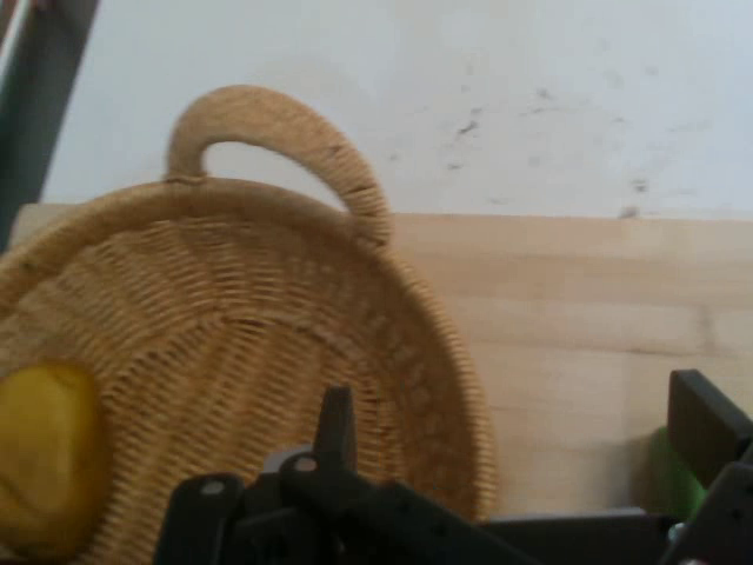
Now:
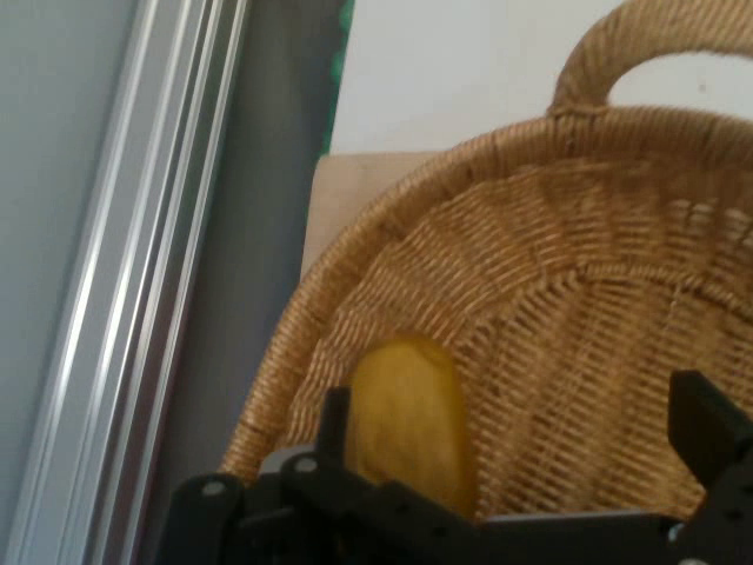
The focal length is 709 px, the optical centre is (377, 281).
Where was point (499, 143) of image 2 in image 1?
[125, 200]
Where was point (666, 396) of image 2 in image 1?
[275, 415]
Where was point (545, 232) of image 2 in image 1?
[196, 278]
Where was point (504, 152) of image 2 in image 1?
[131, 208]
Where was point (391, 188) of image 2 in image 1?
[35, 233]
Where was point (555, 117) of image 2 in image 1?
[170, 182]
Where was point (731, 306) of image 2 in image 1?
[328, 342]
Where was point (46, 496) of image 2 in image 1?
out of view
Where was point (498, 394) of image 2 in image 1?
[145, 417]
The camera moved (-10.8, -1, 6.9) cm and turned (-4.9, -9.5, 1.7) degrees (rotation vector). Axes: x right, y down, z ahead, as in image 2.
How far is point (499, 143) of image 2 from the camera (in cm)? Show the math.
In image 1: (125, 200)
Lens distortion: small
Without the rotation = (125, 200) rotated by (4.9, 9.5, -1.7) degrees = (246, 148)
Disparity in x = 246 - 499 = -253 px
Pixels from centre = 246 - 377 = -131 px
Depth = (focal length * move right - pixels from centre * move ahead) / disparity = (709 * (-10.8) - (-131) * 6.9) / (-253) = (-7657.2 - (-903.9)) / (-253) = -6753.3 / (-253) = 26.7 cm
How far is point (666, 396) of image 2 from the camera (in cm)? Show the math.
In image 1: (275, 415)
Lens distortion: small
Without the rotation = (275, 415) rotated by (4.9, 9.5, -1.7) degrees = (397, 353)
Disparity in x = 397 - 666 = -269 px
Pixels from centre = 397 - 377 = 20 px
Depth = (focal length * move right - pixels from centre * move ahead) / disparity = (709 * (-10.8) - 20 * 6.9) / (-269) = (-7657.2 - 138) / (-269) = -7795.2 / (-269) = 29.0 cm
